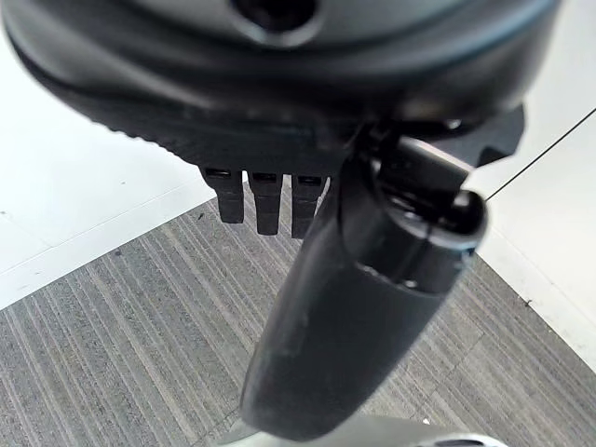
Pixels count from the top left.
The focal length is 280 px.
Q: Need depth of the spot at pixel [161, 264] from the camera. (in m)
A: Somewhere near 0.636 m.
Q: Taking 0.82 m as the threshold, is the spot at pixel [123, 203] beyond it from the camera?
A: no
Q: Could you estimate how far the spot at pixel [566, 177] is from the camera (m)?
A: The camera is 0.496 m from the spot at pixel [566, 177].
Q: So how much further back is the spot at pixel [509, 219] than the spot at pixel [28, 95], then (m)?
A: 0.321 m more distance.
Q: Guess how far the spot at pixel [500, 177] is from the lens. (in m)
A: About 0.595 m.
Q: Report the point-to-point distance between the spot at pixel [509, 219] and the spot at pixel [28, 95]. (in m)
A: About 0.845 m.
